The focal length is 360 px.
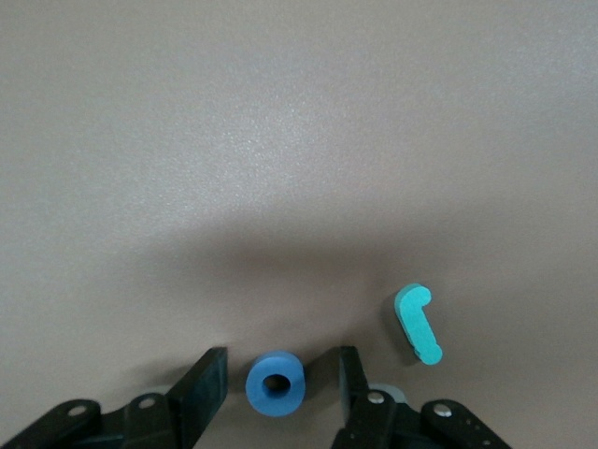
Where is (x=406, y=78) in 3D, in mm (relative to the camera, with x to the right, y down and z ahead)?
(44, -63, 150)

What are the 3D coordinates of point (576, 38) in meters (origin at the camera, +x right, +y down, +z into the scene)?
(0.117, -0.081, 0.153)

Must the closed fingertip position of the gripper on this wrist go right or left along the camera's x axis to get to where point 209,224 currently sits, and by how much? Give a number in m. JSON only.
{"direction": "left", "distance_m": 0.027}

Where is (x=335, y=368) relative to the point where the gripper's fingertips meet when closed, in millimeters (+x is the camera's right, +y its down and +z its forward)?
(25, -3, -10)

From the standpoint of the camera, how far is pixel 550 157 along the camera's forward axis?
15.5cm

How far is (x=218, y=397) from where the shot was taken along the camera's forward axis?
0.149 m

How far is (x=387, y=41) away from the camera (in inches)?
5.87

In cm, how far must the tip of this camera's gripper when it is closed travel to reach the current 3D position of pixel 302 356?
1.7

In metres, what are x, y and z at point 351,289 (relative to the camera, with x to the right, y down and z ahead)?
(0.021, 0.026, 0.153)

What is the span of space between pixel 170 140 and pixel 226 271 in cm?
5.8

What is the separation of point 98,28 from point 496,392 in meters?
0.226

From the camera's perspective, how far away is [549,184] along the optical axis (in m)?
0.156

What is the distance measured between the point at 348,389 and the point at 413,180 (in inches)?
3.41

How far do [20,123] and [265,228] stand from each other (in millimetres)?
106

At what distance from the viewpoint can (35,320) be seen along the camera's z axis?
5.78 inches

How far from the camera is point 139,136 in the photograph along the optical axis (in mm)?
146

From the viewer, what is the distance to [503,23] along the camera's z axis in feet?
0.496

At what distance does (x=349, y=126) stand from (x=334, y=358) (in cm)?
9.8

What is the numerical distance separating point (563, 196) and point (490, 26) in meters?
0.079

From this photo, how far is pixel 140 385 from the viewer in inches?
5.92

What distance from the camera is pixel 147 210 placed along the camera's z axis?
0.147 meters

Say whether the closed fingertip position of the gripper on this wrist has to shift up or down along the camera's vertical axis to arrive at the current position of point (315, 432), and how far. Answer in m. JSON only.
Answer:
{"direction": "down", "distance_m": 0.026}
